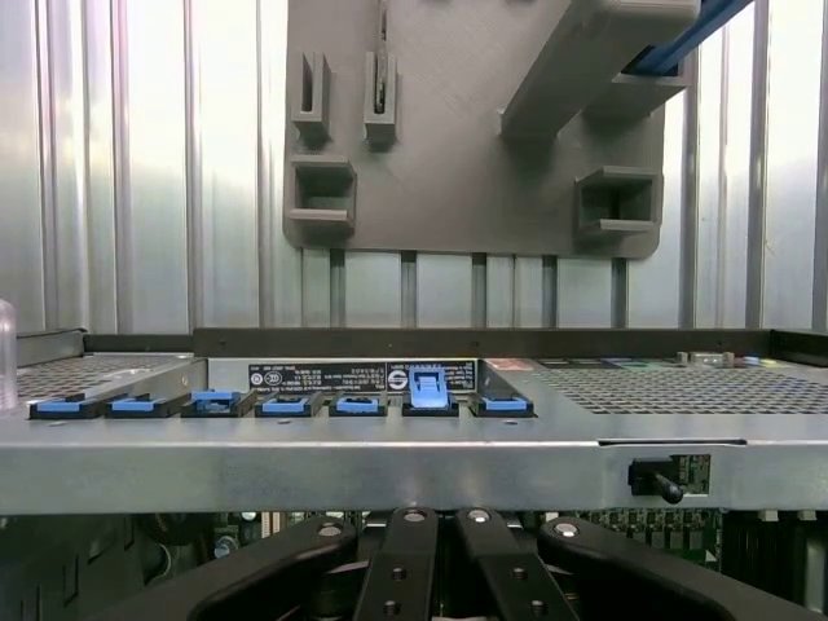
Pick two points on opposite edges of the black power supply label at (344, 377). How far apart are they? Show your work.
Real size: about 12.0 cm
Edge pixels: (248, 379), (476, 375)
Size in pixels = sqrt((476 - 248)^2 + (379 - 375)^2) = 228 px
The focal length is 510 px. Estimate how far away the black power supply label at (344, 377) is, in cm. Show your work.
Depth = focal length * real size / size in pixels = 510 * 12.0 / 228 = 26.8 cm
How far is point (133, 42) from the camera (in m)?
0.27
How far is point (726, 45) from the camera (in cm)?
28.6
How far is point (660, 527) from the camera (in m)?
0.27
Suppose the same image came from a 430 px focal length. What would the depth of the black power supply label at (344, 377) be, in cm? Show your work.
Depth = focal length * real size / size in pixels = 430 * 12.0 / 228 = 22.6 cm
